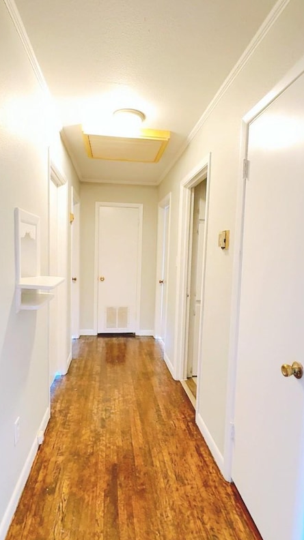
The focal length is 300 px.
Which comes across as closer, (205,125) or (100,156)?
(205,125)

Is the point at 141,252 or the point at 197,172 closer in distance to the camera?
the point at 197,172

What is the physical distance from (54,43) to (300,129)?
4.22ft

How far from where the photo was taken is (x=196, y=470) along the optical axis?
1777 millimetres

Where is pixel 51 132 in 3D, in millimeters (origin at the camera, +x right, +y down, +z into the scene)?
(-746, -1009, 2196)

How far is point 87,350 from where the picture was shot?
3814 mm

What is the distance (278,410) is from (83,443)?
1.39 meters

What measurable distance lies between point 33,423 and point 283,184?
1.91 m

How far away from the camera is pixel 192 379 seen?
123 inches

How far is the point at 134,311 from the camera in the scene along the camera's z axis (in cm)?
458

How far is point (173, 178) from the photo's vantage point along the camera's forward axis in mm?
3430

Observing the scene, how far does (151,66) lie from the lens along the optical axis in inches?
67.5

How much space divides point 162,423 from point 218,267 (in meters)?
1.30

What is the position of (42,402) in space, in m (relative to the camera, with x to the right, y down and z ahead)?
(-0.78, 0.95, 2.05)

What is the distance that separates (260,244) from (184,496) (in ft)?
4.61

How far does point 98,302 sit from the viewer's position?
14.6 feet

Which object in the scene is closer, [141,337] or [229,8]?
[229,8]

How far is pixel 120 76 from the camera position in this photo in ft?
5.91

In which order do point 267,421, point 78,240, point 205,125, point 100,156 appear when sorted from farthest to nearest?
point 78,240 > point 100,156 > point 205,125 > point 267,421

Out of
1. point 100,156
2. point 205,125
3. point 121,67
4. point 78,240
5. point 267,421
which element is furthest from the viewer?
point 78,240

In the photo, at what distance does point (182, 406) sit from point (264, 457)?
51.2 inches

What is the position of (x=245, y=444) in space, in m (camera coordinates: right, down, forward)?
(0.48, 0.90, 1.51)

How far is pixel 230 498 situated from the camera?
1584 mm
